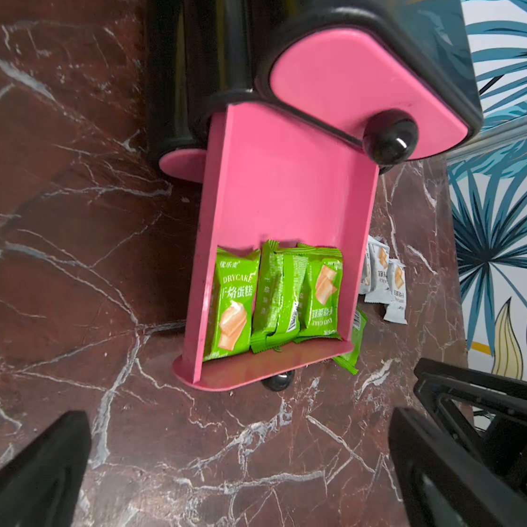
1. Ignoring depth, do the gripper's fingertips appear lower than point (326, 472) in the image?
No.
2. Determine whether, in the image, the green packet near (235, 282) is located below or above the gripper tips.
Above.
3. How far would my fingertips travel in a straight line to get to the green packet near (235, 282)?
12.5 cm.
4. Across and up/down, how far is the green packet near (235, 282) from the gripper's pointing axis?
Left by 0.2 cm, down by 3.3 cm.
